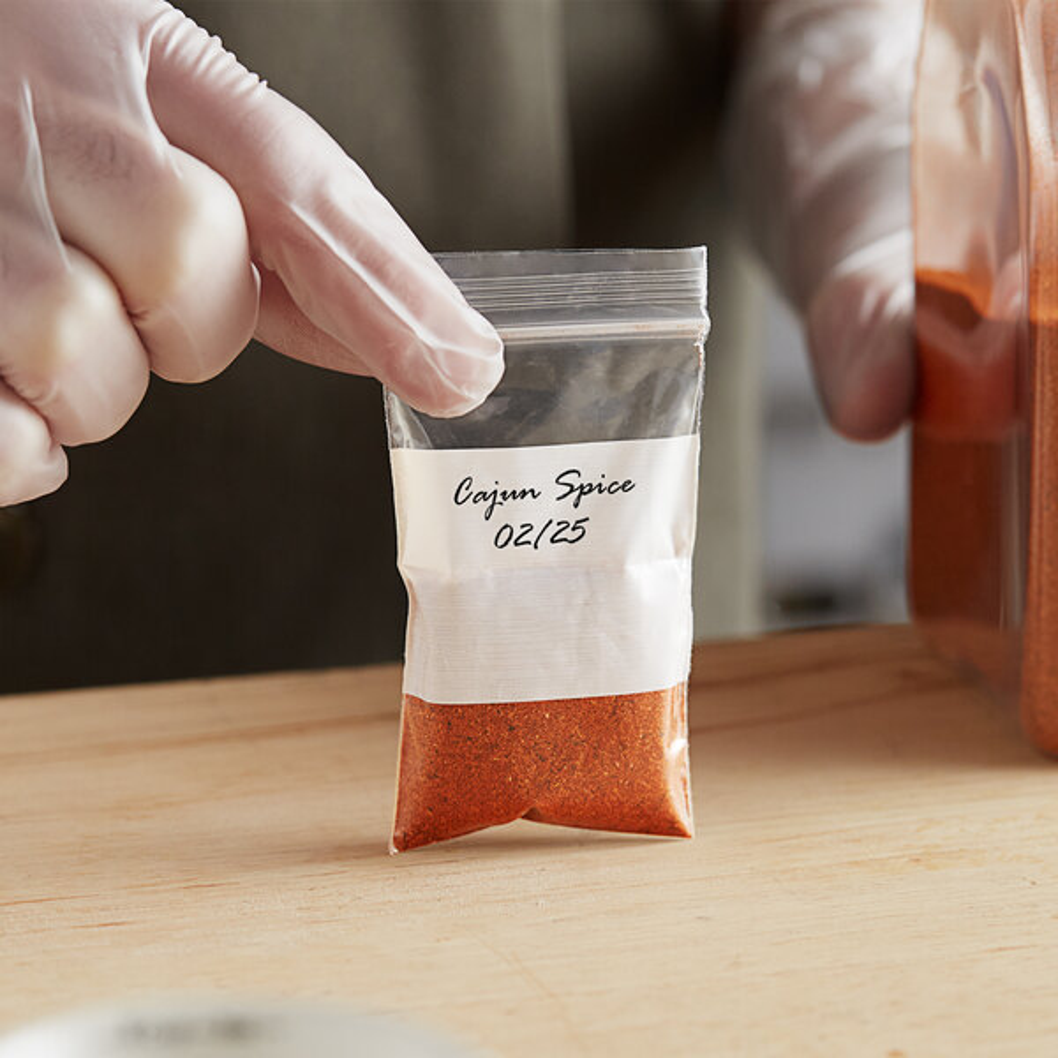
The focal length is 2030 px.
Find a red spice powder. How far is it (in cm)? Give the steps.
Position in the image: (543, 766)
Edges: (399, 773), (685, 759)
Size in the image = sqrt((685 - 399)**2 + (773 - 759)**2) = 286 px
True size ~ 4.7 cm
Distance = focal length * true size / size in the image = 2030 * 4.7 / 286 = 33.4 cm
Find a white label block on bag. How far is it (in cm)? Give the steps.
Position in the image: (545, 570)
Edges: (408, 591), (690, 545)
Size in the image = sqrt((690 - 408)**2 + (591 - 545)**2) = 286 px
True size ~ 4.7 cm
Distance = focal length * true size / size in the image = 2030 * 4.7 / 286 = 33.4 cm
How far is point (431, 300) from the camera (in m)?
0.324
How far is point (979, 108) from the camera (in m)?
0.386
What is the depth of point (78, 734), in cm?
39.7
